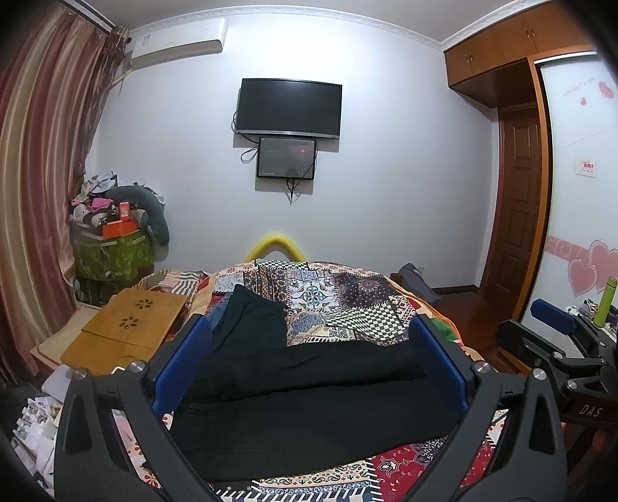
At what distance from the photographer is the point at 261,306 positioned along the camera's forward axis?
73.8 cm

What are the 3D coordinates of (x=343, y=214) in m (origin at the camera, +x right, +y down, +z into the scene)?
(0.254, -0.260, 1.760)

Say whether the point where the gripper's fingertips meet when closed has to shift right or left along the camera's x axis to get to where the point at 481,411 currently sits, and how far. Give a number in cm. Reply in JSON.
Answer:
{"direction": "right", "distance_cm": 5.3}

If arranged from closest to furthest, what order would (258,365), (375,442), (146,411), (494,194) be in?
(146,411) < (375,442) < (258,365) < (494,194)

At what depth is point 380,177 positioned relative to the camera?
1714 mm

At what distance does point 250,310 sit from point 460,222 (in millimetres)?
2074

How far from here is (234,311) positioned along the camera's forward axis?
676 mm

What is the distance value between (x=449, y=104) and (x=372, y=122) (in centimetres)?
88.1

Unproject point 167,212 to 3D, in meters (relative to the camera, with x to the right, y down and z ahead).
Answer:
(-1.089, -0.282, 1.564)

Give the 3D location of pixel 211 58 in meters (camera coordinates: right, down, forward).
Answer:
(-0.772, -1.486, 1.278)

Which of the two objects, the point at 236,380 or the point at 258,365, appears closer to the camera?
the point at 236,380

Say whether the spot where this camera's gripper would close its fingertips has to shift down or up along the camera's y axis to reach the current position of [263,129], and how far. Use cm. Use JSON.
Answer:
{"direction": "up", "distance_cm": 84.7}

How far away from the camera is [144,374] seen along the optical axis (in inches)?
2.47

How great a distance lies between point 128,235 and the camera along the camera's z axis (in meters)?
1.215

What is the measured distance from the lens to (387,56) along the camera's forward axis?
55.98 inches

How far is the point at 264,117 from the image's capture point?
4.692 feet

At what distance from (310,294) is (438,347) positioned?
2.754 ft

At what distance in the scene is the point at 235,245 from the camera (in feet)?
5.624

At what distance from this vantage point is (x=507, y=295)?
162.9 cm

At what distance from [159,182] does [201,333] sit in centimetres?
185.0

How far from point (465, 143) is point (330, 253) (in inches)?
65.46

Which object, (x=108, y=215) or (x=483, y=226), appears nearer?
(x=108, y=215)

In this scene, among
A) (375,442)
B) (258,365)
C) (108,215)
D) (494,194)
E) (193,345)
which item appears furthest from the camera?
(494,194)

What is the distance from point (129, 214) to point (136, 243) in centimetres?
21.3

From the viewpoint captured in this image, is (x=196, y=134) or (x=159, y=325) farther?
(x=196, y=134)

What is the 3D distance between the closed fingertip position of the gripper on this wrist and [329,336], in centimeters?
50.0

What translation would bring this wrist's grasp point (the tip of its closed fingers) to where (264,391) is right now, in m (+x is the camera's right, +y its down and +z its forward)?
(-0.081, 0.220, 0.233)
